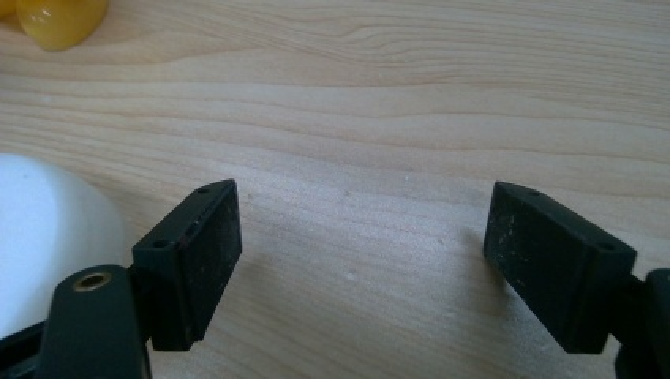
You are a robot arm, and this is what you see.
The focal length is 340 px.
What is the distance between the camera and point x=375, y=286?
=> Roughly 10.2 centimetres from the viewpoint.
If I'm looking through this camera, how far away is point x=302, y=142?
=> Estimated at 12.9 centimetres.
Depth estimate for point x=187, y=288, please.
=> 6.6 centimetres, roughly.
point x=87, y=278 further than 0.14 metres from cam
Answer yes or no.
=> no
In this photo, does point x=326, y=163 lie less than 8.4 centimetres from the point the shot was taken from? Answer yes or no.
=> no
